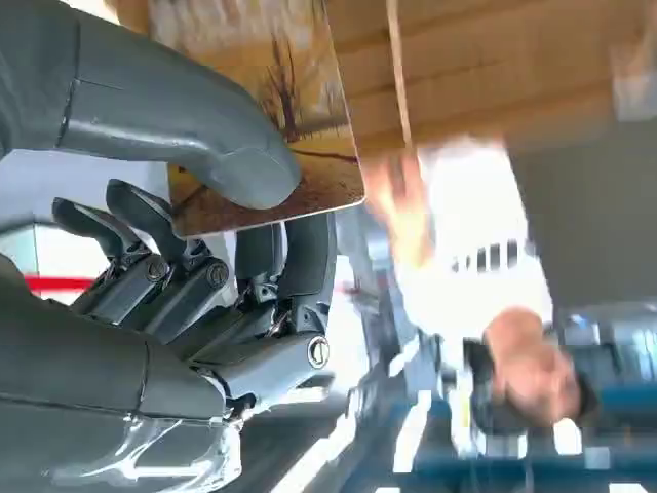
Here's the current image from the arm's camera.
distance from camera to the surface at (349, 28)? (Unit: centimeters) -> roughly 20.2 cm
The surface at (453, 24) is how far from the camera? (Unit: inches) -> roughly 8.0 in
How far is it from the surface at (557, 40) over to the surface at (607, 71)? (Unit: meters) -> roughly 0.033 m
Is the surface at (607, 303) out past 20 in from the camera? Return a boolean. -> false
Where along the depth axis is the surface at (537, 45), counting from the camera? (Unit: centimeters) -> roughly 21.3 cm
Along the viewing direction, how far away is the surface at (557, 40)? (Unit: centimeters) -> roughly 21.2 cm
